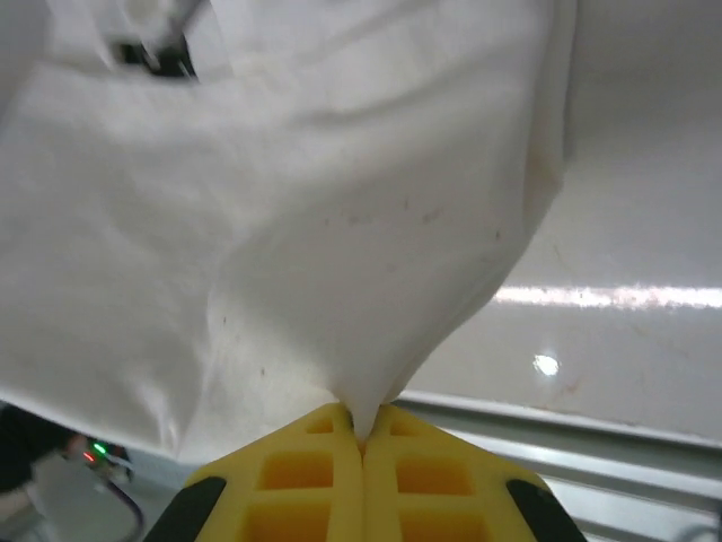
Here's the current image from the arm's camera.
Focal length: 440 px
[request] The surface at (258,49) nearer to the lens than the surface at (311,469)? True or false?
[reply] false
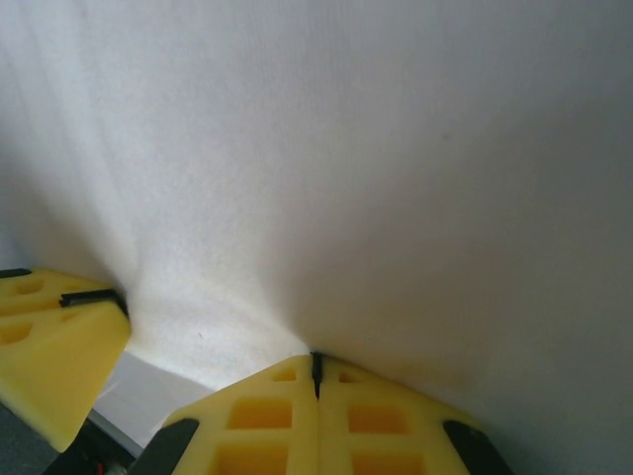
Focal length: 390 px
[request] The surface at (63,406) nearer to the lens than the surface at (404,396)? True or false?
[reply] false
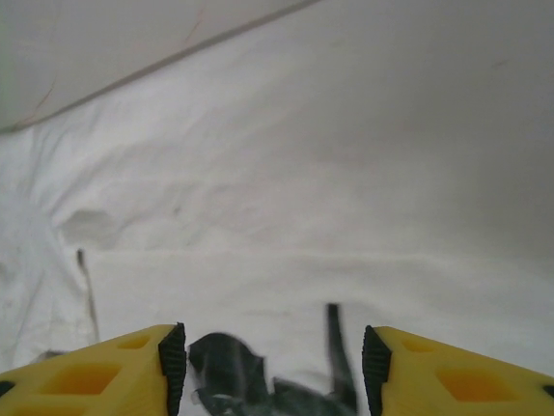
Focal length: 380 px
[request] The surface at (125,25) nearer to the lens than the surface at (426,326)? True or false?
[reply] false
